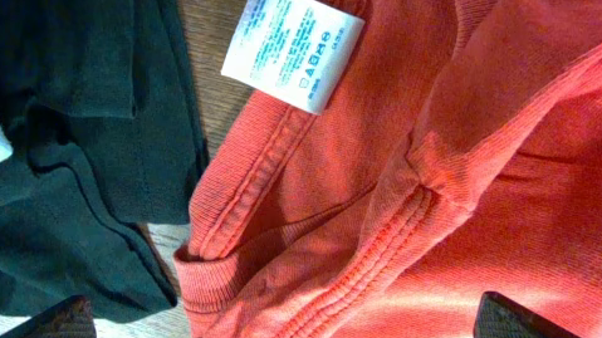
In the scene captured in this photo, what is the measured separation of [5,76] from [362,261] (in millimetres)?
141

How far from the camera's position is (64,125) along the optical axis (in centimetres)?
15.1

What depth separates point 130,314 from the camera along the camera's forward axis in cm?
18.2

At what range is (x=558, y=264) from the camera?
0.388 feet

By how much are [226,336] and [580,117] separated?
136 millimetres

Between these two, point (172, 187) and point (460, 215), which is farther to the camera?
point (172, 187)

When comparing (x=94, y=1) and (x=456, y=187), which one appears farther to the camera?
(x=94, y=1)

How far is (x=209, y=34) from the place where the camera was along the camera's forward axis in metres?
0.143

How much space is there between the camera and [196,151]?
154 mm

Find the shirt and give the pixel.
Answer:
[513,171]

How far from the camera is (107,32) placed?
136 mm

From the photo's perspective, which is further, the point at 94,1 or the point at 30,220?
the point at 30,220

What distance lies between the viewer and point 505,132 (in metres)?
0.098

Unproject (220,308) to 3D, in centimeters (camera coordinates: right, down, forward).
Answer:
(-3.1, 5.3, 15.4)

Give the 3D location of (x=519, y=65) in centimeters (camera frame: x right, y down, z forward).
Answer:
(5.3, -2.5, 10.0)

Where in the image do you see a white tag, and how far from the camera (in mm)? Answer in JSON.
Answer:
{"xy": [292, 47], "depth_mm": 130}

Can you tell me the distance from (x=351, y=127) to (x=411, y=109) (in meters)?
0.021

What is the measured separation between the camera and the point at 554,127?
123mm

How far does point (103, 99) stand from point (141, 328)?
0.112 meters
